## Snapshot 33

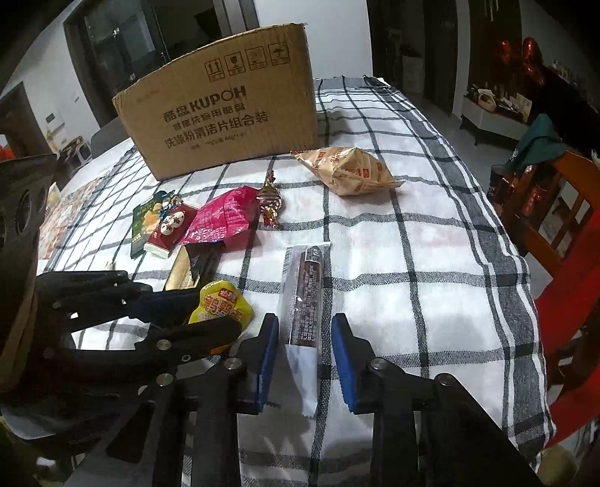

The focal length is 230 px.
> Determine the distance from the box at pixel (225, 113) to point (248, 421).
27 centimetres
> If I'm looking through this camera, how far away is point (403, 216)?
17 centimetres
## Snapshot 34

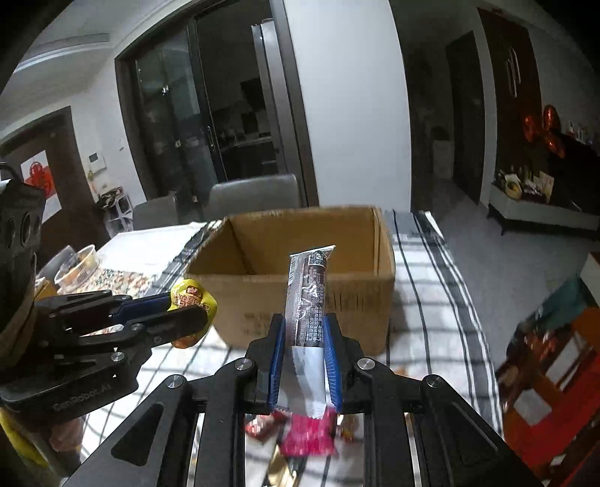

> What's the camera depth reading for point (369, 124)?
111 centimetres
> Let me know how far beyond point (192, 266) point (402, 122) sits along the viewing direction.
79 centimetres
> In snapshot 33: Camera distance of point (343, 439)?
9 centimetres
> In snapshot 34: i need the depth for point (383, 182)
130 centimetres
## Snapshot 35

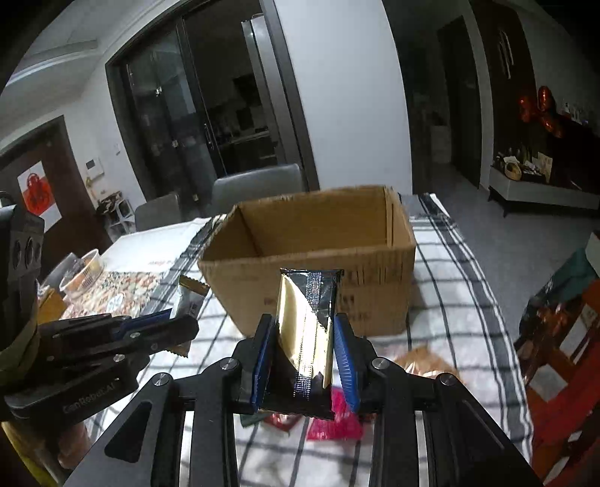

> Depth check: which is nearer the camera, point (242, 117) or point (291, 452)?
point (291, 452)
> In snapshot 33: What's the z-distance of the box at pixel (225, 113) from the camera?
20 centimetres
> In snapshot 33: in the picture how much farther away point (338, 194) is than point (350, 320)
5 centimetres
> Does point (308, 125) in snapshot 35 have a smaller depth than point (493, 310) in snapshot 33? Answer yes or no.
no
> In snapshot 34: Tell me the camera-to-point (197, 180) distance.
169 centimetres
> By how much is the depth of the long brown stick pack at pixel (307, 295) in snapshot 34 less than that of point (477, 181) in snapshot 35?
193 centimetres
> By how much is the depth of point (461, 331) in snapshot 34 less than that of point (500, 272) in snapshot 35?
84 centimetres
